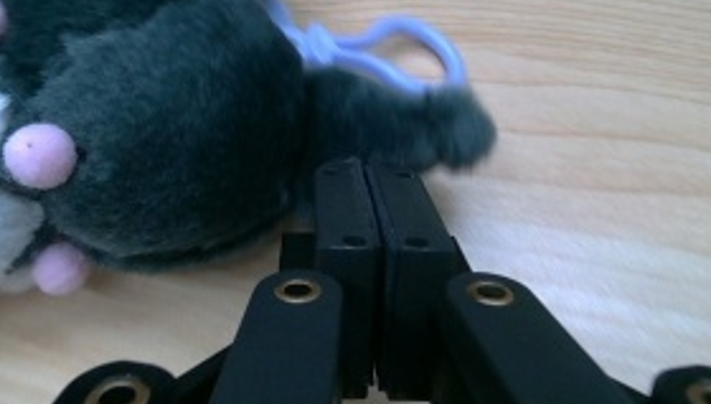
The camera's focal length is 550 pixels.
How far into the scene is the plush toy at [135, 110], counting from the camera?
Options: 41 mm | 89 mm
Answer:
89 mm
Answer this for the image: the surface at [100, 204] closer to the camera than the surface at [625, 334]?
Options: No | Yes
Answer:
Yes
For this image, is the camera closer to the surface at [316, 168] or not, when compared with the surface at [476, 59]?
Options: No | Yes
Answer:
Yes
